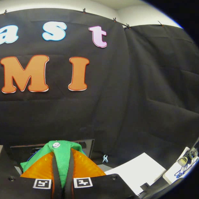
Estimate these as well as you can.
**Which of the point at (115, 97) and the point at (136, 164) is at the front, depth-wise?**
The point at (136, 164) is the nearer one.

**Tell me the distance between the camera and the point at (5, 135). No need to be exact.**
Somewhere near 65cm.

**How far away does the point at (117, 102) sit from the point where this was shot? No need to be exact.**
I'd estimate 114cm.

**how far the point at (5, 135) from the point at (35, 116)
No need to be exact.**
About 40cm.

